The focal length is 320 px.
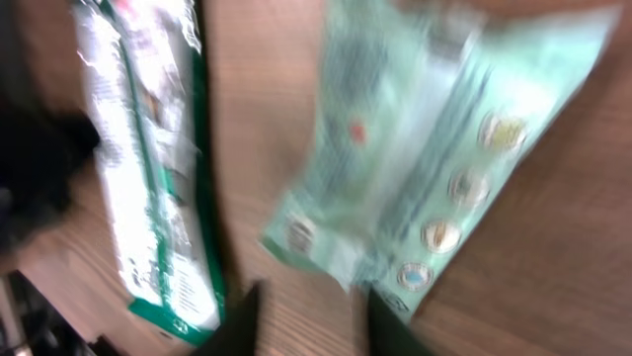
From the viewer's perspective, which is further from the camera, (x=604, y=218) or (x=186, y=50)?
(x=186, y=50)

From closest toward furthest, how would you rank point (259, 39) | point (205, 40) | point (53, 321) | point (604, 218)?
point (604, 218) → point (259, 39) → point (205, 40) → point (53, 321)

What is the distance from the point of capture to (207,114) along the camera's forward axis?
201 mm

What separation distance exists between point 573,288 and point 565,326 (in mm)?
16

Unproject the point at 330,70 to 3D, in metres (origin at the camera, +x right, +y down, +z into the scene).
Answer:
(0.008, -0.048, 0.146)

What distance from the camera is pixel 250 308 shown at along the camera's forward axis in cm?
8.2

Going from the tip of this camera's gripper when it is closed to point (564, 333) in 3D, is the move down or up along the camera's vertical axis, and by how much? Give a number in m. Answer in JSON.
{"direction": "down", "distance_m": 0.022}

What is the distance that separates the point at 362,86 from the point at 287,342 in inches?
6.63

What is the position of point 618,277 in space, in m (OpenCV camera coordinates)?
(0.099, 0.032, 0.103)

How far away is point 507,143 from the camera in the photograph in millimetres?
108

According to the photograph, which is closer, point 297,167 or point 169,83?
point 297,167

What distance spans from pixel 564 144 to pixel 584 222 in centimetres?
2.7

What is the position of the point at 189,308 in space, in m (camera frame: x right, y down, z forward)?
(-0.096, 0.101, 0.246)

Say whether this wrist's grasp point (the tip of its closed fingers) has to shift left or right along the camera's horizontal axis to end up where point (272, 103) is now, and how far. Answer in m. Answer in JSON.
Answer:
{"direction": "left", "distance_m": 0.021}

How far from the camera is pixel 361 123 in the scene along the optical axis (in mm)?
142

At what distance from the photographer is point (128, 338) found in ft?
1.269

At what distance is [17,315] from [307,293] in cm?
213.8

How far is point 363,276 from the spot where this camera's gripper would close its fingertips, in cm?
6.2

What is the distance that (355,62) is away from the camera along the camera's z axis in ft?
0.451

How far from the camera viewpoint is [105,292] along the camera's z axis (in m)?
0.397

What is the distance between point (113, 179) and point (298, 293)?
0.183m

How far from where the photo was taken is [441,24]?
11.5 centimetres

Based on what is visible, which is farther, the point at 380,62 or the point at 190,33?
the point at 190,33

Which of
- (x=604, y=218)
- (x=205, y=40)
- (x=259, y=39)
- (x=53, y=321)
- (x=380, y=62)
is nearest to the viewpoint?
(x=604, y=218)

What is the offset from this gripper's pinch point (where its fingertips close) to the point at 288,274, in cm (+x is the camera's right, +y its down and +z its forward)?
(-1.4, 2.4, 9.8)

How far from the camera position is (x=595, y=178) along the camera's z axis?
10.1 cm

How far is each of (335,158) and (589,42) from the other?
98 mm
